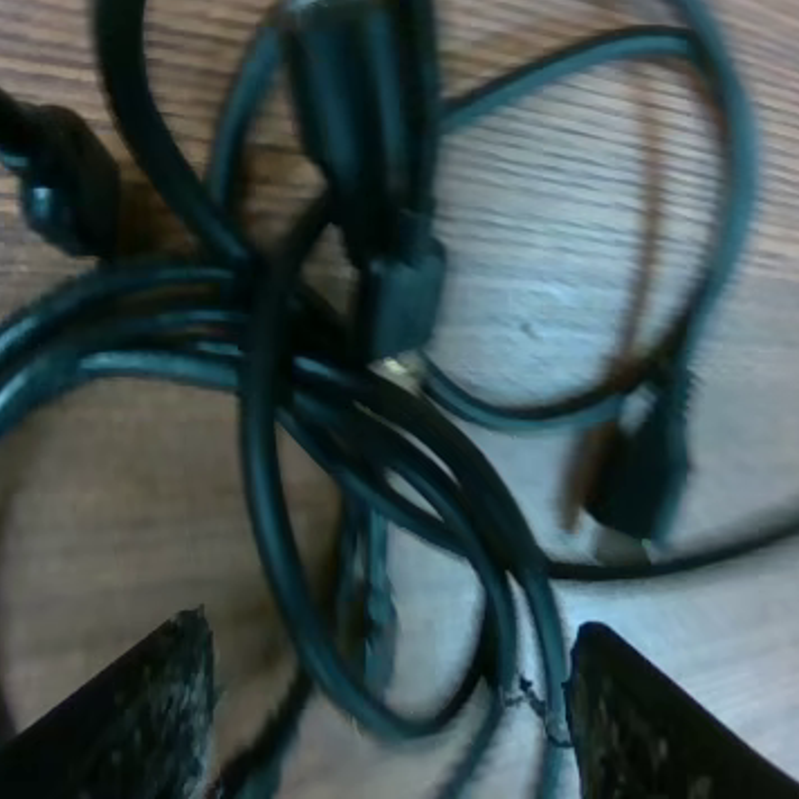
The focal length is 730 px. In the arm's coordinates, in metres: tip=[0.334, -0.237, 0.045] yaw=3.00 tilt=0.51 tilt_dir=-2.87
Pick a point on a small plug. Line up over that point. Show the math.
Small plug: pixel (636, 492)
Spot straight below the gripper: (309, 554)
Gap right in the image ≈ 0.091 m
Gap up in the image ≈ -0.011 m, ignoring height (the point only appears above the landing spot because of the viewpoint)
Image right, in the arm's axes = (cos(yaw), sin(yaw)) = (cos(3.00), sin(3.00)) = (-0.990, 0.141)
Image up, in the arm's axes = (-sin(yaw), cos(yaw)) = (-0.141, -0.990)
Move = gap right × image right + gap up × image up = 0.091 × (-0.990, 0.141) + (-0.011) × (-0.141, -0.990) = (-0.089, 0.024) m
Target = tip + move = (0.334, -0.237) + (-0.089, 0.024) = (0.245, -0.213) m
Length of the move = √((-0.089)² + 0.024²) = 0.092 m
Lined up already (within 0.02 m)? 0.092 ≥ 0.02, so no
